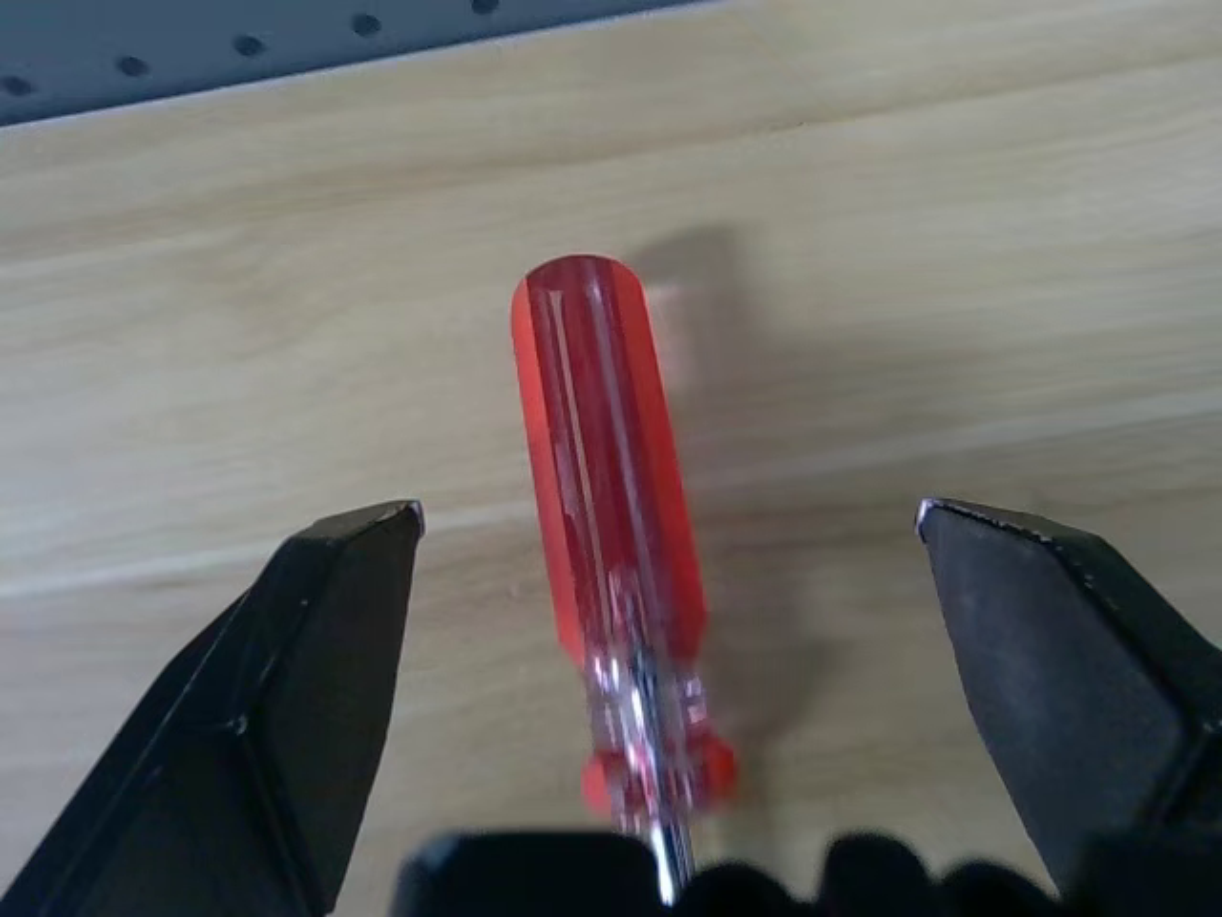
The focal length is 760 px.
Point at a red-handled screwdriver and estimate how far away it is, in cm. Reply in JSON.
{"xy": [606, 575], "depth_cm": 11.4}
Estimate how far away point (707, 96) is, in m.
0.148
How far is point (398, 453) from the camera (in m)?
0.135
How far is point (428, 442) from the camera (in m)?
0.134
